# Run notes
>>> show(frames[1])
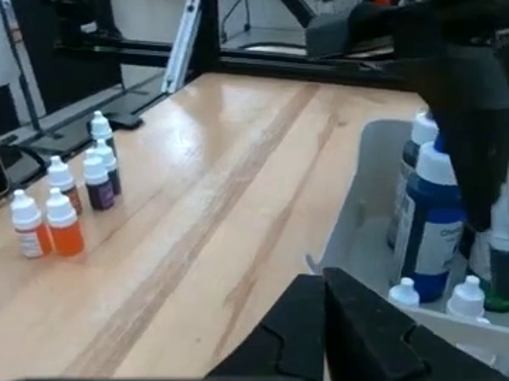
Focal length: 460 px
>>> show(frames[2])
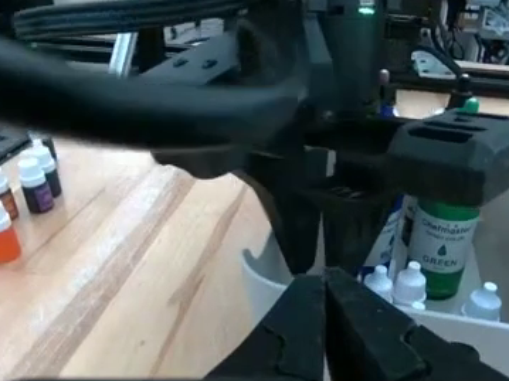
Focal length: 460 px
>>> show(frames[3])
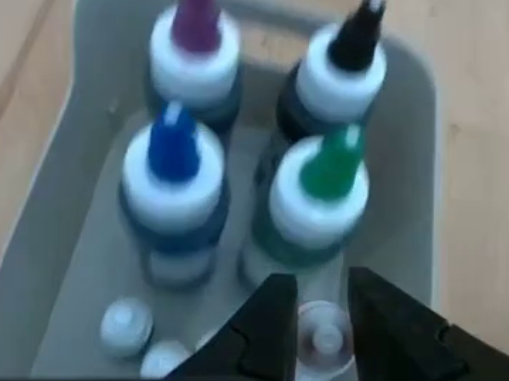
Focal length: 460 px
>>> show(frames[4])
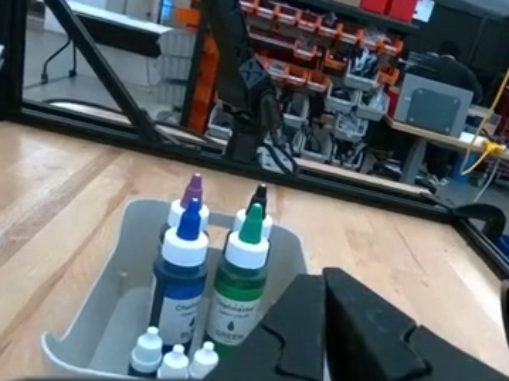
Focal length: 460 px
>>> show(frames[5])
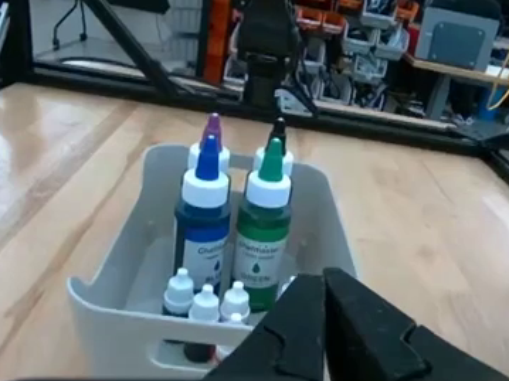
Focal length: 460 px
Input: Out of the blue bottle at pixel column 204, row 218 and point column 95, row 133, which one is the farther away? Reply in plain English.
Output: Checking the blue bottle at pixel column 204, row 218 against point column 95, row 133, the farther from the camera turns out to be point column 95, row 133.
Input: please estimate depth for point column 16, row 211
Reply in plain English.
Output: Relative to the camera, point column 16, row 211 sits at a depth of 15.6 inches.
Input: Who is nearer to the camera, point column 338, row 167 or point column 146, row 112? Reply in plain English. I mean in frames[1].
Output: Comparing point column 338, row 167 with point column 146, row 112, the nearer to the camera is point column 338, row 167.
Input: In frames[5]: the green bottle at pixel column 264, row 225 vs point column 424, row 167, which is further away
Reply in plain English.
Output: Comparing point column 424, row 167 and the green bottle at pixel column 264, row 225, the more distant object is point column 424, row 167.
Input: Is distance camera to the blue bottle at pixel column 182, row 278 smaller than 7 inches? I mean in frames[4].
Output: no
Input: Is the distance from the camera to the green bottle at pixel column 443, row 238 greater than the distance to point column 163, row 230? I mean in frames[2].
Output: no
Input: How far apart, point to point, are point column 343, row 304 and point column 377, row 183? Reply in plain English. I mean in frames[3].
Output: Going straight from point column 343, row 304 to point column 377, row 183 covers 2.3 inches.
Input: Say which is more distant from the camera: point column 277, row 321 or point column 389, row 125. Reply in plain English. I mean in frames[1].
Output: Of point column 277, row 321 and point column 389, row 125, the camera is farther from point column 389, row 125.
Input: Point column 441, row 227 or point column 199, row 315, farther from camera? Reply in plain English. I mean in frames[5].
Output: For point column 441, row 227 versus point column 199, row 315, the deeper object is point column 441, row 227.
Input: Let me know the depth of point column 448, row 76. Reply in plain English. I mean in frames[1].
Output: The distance from the camera to point column 448, row 76 comes out to 6.4 inches.
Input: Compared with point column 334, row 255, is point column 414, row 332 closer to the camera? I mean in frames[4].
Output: yes
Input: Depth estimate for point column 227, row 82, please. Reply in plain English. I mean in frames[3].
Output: The distance between the lens and point column 227, row 82 is 5.8 inches.
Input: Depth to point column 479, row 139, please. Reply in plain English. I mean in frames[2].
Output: In camera coordinates, point column 479, row 139 has a depth of 5.5 inches.
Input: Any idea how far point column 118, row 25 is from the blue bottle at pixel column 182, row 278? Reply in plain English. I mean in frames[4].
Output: The distance of point column 118, row 25 from the blue bottle at pixel column 182, row 278 is about 143.8 inches.
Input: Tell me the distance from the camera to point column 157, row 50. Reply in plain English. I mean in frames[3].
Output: Looking through the camera, point column 157, row 50 is about 5.4 inches away.
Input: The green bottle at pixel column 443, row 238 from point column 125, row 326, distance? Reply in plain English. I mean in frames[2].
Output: Measured in 3D, the distance from the green bottle at pixel column 443, row 238 to point column 125, row 326 is 7.3 inches.
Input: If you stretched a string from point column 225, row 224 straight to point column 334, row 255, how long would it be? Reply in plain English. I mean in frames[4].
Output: The actual distance between point column 225, row 224 and point column 334, row 255 is close to 8.4 inches.
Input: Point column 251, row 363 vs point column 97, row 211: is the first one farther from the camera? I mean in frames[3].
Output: no
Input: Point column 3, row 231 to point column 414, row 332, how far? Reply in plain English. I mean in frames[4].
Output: The distance separating point column 3, row 231 and point column 414, row 332 is roughly 17.2 inches.
